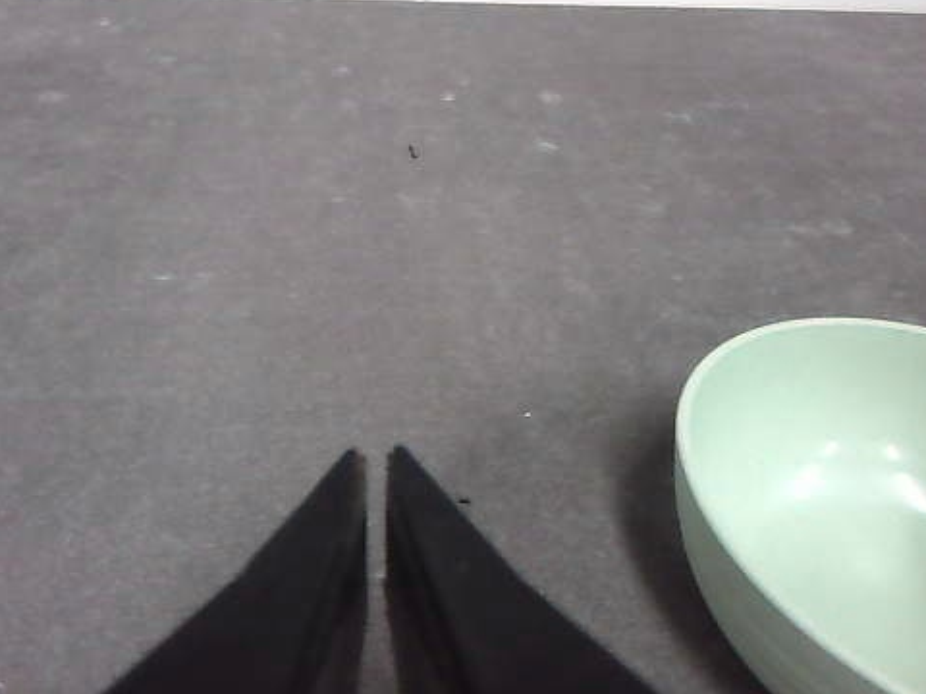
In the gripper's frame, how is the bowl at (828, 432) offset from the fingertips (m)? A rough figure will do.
right by 0.14, down by 0.07, forward by 0.13
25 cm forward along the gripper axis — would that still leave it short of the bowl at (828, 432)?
no
